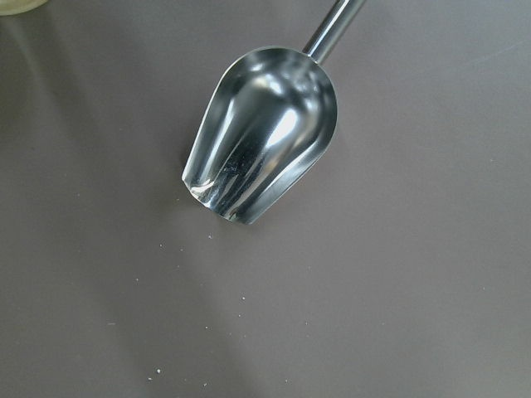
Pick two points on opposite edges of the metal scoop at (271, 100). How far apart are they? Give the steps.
Physical size ≈ 9.4 cm
Opposite edges: (220, 80), (335, 126)
Apparent size = √((335 − 220)² + (126 − 80)²) = 124 px
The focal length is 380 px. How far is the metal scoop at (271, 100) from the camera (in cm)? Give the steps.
Depth = focal length × physical size / apparent size = 380 × 9.4 / 124 = 28.8 cm
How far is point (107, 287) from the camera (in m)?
0.341
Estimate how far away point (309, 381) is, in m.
0.351
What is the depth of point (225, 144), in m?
0.307
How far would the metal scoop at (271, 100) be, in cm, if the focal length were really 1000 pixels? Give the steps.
Depth = focal length × physical size / apparent size = 1000 × 9.4 / 124 = 75.8 cm
